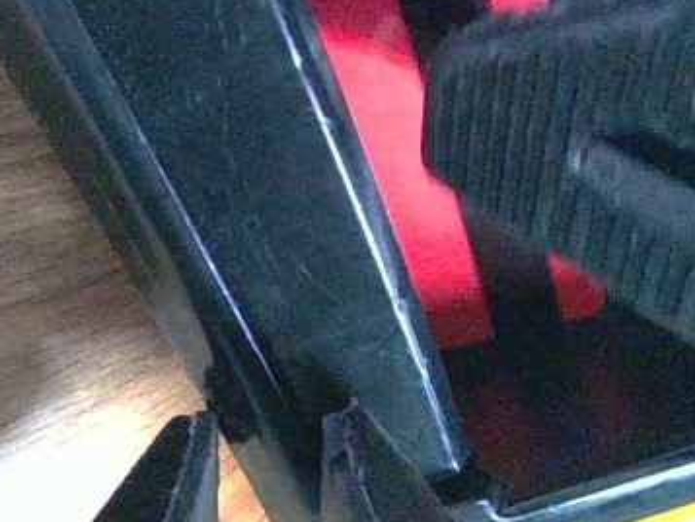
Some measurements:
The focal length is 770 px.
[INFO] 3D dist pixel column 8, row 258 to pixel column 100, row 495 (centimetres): 4
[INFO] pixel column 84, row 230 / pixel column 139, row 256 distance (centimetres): 3
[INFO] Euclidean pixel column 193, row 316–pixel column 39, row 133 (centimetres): 4
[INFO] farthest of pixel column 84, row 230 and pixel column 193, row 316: pixel column 84, row 230
